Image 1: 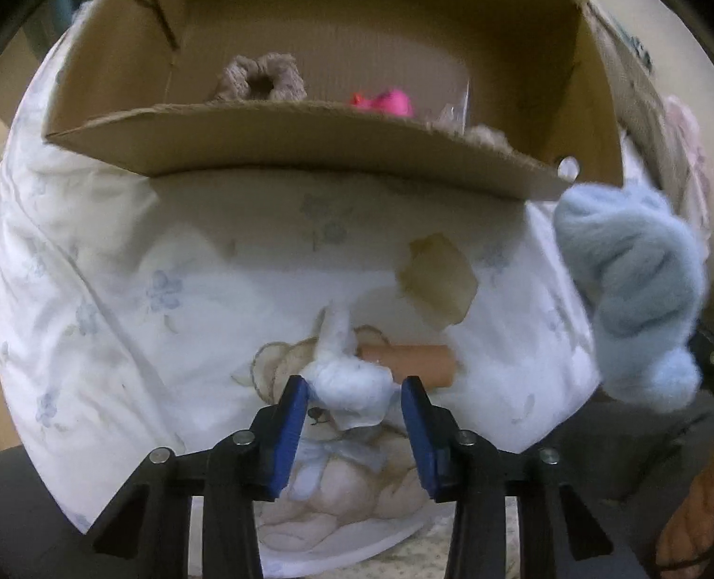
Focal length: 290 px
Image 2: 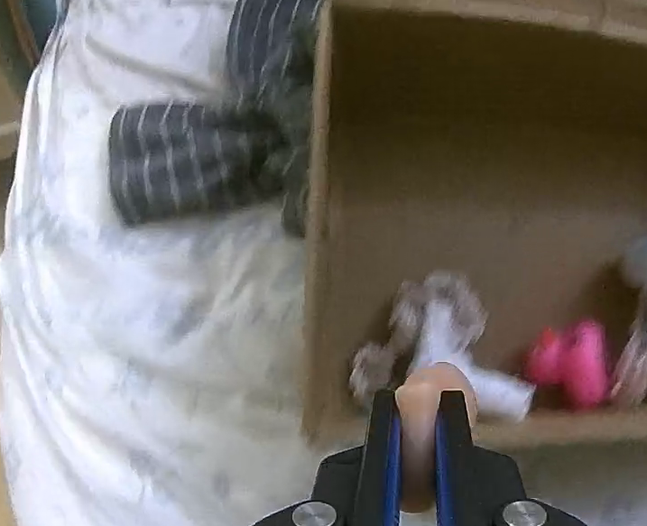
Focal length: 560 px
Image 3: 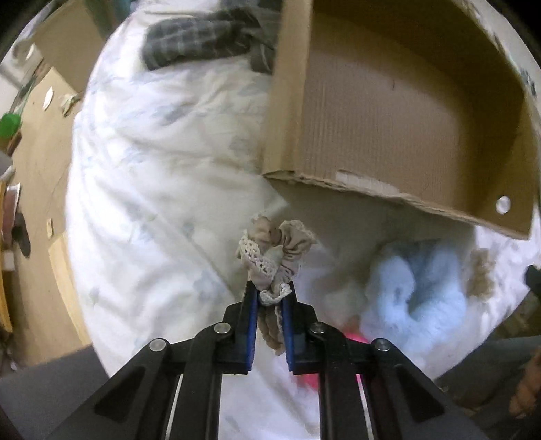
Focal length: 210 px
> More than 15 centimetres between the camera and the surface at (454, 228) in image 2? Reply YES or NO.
YES
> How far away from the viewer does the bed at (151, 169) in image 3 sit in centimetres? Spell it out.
thirteen centimetres
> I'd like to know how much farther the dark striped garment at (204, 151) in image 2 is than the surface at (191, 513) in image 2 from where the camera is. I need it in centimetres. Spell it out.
nine centimetres
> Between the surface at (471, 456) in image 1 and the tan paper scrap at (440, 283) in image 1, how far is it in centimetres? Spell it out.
ten centimetres
